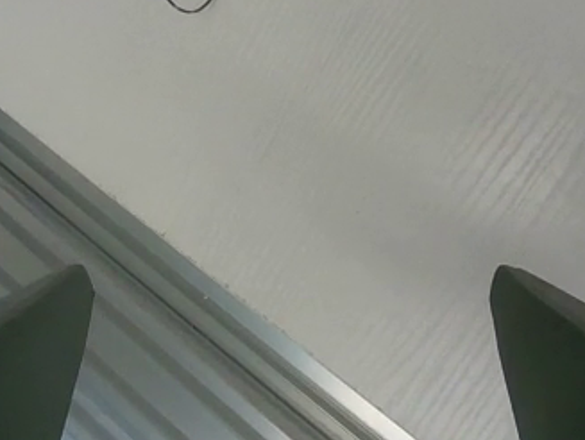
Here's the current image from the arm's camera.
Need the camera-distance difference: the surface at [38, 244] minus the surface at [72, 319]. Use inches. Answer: 10.5
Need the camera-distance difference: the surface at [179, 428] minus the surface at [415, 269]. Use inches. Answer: 1.9
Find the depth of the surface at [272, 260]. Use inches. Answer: 13.7
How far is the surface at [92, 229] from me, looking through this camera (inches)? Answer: 15.4
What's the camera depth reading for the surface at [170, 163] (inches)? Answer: 14.5
